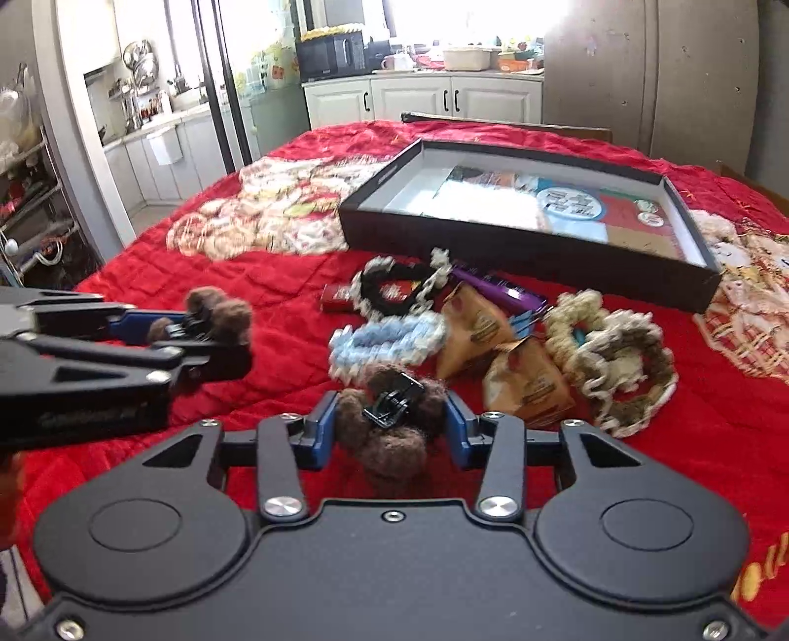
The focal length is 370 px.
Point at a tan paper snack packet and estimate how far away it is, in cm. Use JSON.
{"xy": [478, 326], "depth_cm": 18.9}
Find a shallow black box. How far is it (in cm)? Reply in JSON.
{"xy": [376, 221], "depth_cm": 29.3}
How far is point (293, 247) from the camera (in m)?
0.337
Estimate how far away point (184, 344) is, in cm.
14.2
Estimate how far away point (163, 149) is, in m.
2.246
